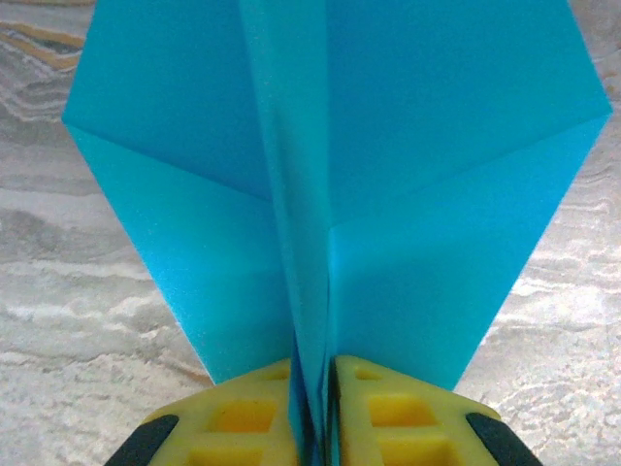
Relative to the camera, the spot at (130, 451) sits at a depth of 5.5cm.
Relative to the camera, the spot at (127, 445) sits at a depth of 5.6cm.
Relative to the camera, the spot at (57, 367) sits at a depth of 8.7cm.
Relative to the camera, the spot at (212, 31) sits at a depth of 6.5cm.
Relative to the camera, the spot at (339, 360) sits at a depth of 8.5cm.
